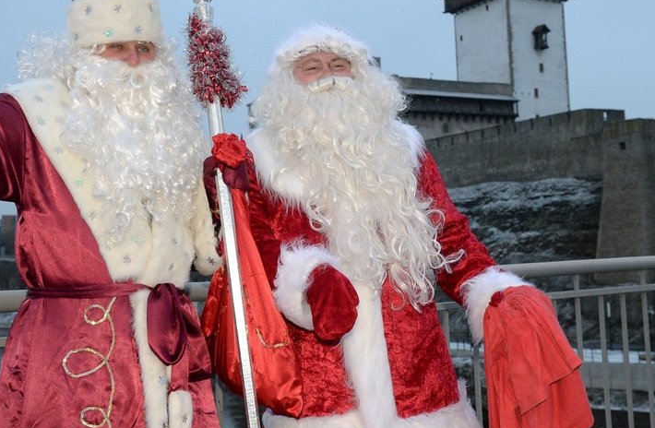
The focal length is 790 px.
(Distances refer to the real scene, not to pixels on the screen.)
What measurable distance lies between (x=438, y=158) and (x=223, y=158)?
28.9 metres

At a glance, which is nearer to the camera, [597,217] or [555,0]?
[597,217]

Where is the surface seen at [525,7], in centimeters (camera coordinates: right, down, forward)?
(984, -1026, 3934)

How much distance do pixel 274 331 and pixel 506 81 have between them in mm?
38761

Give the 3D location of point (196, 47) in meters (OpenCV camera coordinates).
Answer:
(-0.34, -0.43, 2.02)

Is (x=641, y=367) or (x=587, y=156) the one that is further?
(x=587, y=156)

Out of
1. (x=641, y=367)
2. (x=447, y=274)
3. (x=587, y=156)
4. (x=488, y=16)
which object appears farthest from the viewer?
(x=488, y=16)

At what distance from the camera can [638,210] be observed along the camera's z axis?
80.1 feet

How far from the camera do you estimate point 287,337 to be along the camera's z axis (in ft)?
6.86

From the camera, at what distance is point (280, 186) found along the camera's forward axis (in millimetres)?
2294

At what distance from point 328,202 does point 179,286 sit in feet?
1.82

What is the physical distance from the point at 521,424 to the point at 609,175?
80.4 ft

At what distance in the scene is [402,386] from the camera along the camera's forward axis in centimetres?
222

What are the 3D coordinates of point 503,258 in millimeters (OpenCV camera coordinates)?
(5738, 1456, 26100)

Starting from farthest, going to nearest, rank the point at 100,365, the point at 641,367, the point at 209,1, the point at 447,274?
1. the point at 641,367
2. the point at 447,274
3. the point at 209,1
4. the point at 100,365

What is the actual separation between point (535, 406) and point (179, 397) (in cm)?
97

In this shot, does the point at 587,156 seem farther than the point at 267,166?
Yes

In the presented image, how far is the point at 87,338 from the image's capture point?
1.76 m

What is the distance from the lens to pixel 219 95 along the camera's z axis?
6.72ft

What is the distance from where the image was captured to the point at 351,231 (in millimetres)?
2240

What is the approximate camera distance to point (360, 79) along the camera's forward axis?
2.47 meters

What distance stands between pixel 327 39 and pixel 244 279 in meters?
0.81

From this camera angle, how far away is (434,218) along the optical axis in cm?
245
